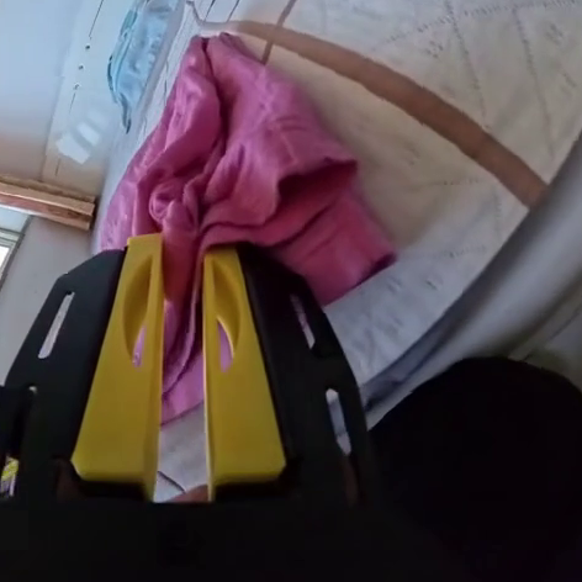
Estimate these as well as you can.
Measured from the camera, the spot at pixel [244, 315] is 9.0 centimetres away.
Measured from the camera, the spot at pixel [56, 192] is 183.9 centimetres away.
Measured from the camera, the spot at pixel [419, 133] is 10.7 centimetres away.
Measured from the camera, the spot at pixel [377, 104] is 11.4 centimetres away.
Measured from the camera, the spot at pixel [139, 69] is 131.0 centimetres away.
